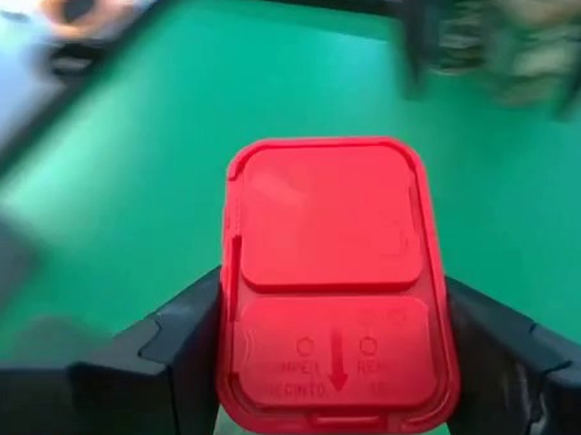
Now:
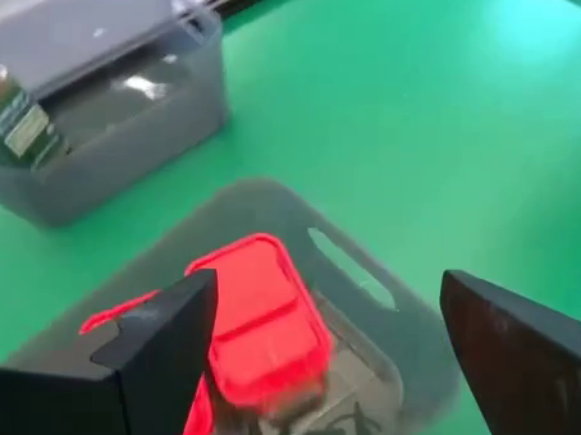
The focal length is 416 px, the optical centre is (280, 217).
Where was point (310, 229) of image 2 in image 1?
hidden
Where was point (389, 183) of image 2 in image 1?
[194, 264]
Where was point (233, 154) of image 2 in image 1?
[47, 293]
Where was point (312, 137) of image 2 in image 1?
[118, 246]
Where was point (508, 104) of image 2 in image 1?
hidden
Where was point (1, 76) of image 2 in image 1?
out of view
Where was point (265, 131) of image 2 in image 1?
[73, 257]
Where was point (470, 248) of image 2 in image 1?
hidden
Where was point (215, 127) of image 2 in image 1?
[24, 274]
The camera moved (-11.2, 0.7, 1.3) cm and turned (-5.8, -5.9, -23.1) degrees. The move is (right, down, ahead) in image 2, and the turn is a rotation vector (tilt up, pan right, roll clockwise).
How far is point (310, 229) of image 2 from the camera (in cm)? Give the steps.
In image 1: hidden, so can't triangulate
Estimated depth ≈ 28.3 cm
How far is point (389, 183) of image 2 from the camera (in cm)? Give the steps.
In image 1: (194, 264)
Lens distortion: small
Corrected for the turn = (194, 264) rotated by (5.8, 5.9, 23.1) degrees = (234, 194)
Parallax in x = 234 − 389 = -155 px
Pixels from centre = 234 − 280 = -46 px
Depth = (focal length × move right − pixels from centre × move ahead) ÷ parallax = (416 × (-11.2) − (-46) × 1.3) ÷ (-155) = (-4659.2 − (-59.8)) ÷ (-155) = -4599.4 ÷ (-155) = 29.7 cm
